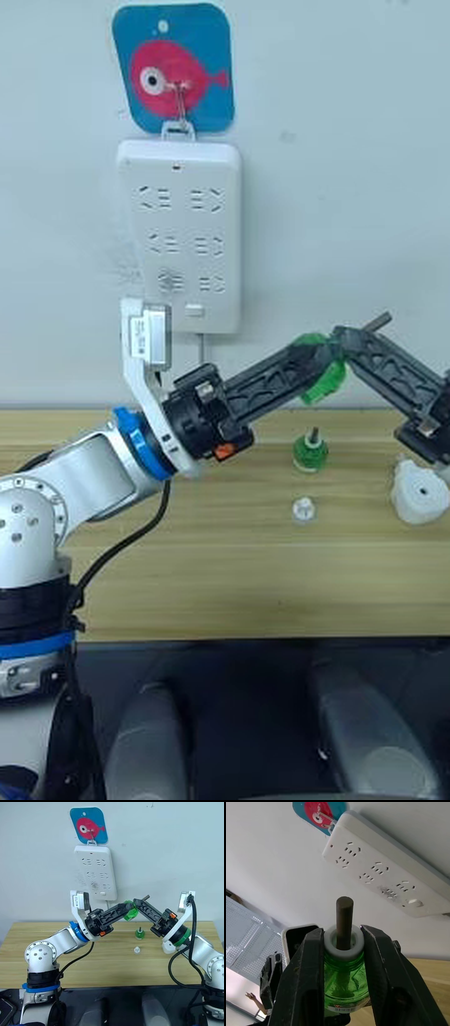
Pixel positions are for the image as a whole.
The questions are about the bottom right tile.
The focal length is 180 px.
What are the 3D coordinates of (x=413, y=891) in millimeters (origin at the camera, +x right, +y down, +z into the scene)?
(96, -29, 238)

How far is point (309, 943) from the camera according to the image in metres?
0.078

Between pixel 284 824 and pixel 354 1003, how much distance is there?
30.5 centimetres

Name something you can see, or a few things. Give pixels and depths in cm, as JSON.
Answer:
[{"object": "dark wick", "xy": [343, 918], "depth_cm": 7.8}]

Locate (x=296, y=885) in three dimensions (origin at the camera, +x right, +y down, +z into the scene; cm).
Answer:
(-12.7, -8.6, 54.7)

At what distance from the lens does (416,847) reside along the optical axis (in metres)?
0.215

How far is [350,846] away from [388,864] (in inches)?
1.98

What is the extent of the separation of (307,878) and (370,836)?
0.277 metres

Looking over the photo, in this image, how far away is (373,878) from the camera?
257 millimetres

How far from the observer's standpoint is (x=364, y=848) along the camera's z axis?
0.705 ft

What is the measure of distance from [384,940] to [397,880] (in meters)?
0.172

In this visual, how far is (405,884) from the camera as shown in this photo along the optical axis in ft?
0.766

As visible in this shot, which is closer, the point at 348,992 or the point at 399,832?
the point at 348,992

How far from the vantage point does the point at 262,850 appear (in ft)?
1.496

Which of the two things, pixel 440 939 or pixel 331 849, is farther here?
pixel 440 939

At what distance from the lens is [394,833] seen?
21.4 cm

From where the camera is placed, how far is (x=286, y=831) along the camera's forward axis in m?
0.321

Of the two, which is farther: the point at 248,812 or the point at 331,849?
the point at 248,812
